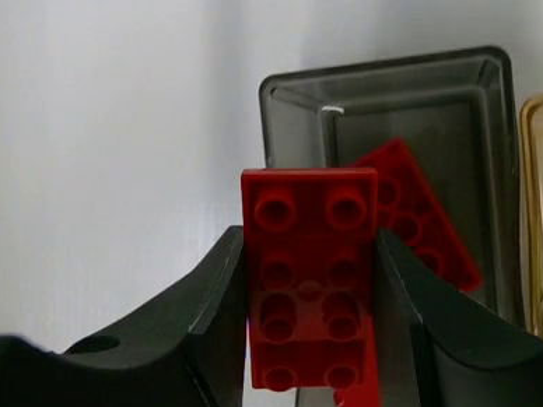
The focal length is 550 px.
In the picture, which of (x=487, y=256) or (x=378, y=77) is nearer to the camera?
(x=378, y=77)

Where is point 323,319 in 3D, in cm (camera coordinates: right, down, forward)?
(1.3, 2.9, 14.0)

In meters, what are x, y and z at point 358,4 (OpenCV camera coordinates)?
(0.038, -0.086, 0.231)

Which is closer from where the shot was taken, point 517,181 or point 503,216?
point 517,181

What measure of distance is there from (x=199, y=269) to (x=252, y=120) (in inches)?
5.75

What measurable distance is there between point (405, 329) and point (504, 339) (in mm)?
18

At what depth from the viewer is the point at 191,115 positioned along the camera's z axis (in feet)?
0.86

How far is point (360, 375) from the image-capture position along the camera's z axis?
148 mm

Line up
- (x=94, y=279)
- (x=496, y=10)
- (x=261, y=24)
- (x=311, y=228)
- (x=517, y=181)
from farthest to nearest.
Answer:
(x=94, y=279) → (x=261, y=24) → (x=496, y=10) → (x=517, y=181) → (x=311, y=228)

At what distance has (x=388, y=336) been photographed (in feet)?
0.37

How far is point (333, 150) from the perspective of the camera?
23.8cm

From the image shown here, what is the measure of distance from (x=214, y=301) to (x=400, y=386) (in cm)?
3.6

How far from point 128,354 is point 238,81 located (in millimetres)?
195

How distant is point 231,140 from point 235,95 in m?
0.02

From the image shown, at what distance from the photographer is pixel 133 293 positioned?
280mm

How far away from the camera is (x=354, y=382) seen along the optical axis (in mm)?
147

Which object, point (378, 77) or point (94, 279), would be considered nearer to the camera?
point (378, 77)

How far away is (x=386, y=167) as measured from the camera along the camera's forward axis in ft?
0.68

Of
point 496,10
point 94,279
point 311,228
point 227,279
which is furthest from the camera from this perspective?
point 94,279

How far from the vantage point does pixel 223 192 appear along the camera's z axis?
0.26 metres

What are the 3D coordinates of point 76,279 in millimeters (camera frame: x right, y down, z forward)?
(-98, 38, 291)

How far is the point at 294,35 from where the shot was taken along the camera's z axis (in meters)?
0.24

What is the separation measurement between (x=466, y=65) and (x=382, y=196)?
61 millimetres
